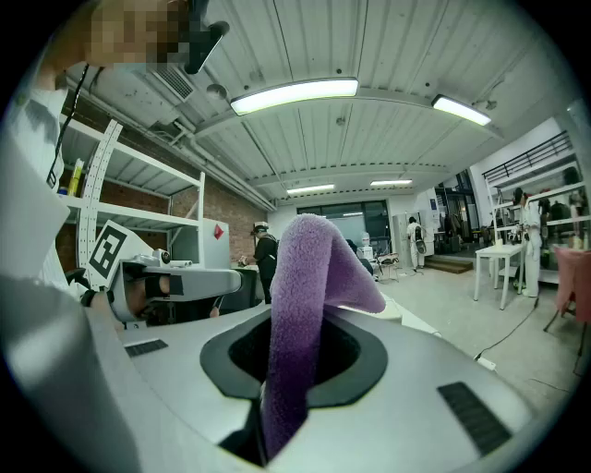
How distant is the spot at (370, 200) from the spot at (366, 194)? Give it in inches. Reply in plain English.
Taking depth into account, the spot at (366, 194) and the spot at (370, 200) are 10.2 inches apart.
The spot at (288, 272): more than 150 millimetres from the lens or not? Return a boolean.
false
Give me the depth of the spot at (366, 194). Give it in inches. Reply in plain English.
Relative to the camera, the spot at (366, 194) sits at a depth of 180.6 inches.
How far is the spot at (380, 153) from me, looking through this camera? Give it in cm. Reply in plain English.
From the lens, the spot at (380, 153) is about 251.9 centimetres away.
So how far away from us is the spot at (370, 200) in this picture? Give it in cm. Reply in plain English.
The spot at (370, 200) lies at roughly 452.2 centimetres from the camera.
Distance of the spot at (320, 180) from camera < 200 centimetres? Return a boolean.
false
